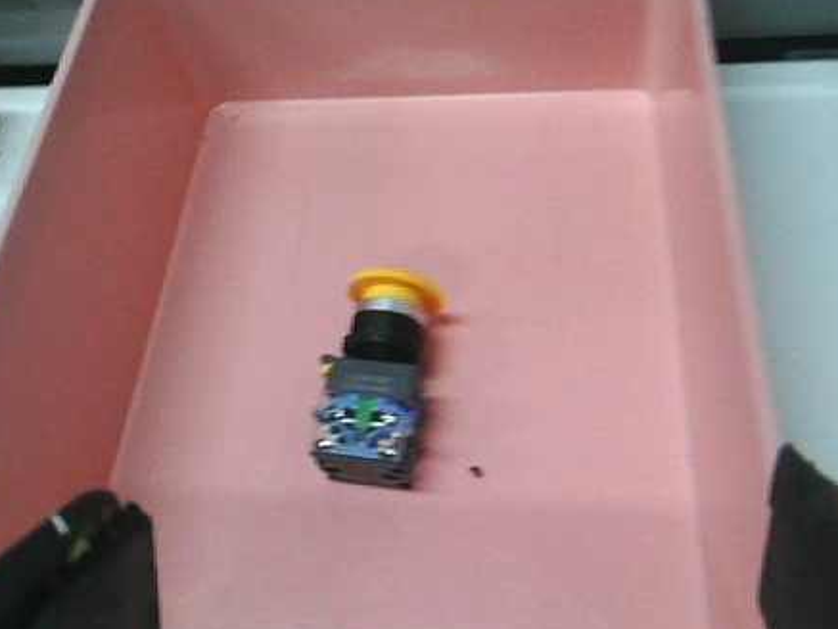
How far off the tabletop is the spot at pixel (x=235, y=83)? 1.5 cm
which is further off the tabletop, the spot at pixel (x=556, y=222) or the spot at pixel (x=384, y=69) the spot at pixel (x=384, y=69)
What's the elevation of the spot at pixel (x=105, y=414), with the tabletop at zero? 1.8 cm
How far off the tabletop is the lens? 33.4 cm
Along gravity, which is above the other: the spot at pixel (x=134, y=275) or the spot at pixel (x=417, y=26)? the spot at pixel (x=417, y=26)
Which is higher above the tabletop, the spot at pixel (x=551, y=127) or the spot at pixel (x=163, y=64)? the spot at pixel (x=163, y=64)
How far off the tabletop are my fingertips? 21.9 cm
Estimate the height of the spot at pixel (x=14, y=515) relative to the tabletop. 5.2 cm
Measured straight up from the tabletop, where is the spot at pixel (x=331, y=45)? 3.7 cm
